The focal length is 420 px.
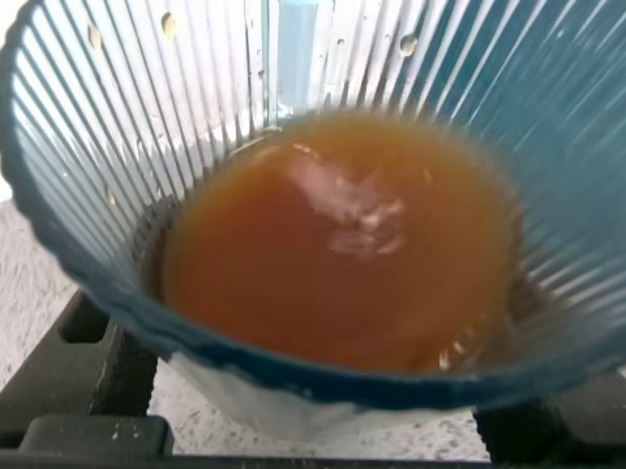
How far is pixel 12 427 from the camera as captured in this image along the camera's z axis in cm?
6.0

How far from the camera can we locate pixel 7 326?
0.240 metres

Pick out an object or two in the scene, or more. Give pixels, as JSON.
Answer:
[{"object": "cup", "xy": [116, 155]}]

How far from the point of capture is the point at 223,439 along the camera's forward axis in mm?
203

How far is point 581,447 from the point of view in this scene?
7.1 cm

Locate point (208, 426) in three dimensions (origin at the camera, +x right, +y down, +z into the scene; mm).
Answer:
(-53, 96, 206)

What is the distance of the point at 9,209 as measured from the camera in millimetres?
280

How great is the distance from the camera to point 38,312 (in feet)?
0.795

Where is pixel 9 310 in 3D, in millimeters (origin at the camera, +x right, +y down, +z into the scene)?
(-191, 48, 244)

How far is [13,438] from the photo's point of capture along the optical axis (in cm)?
6.0

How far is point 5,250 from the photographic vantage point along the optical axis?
26.5 cm
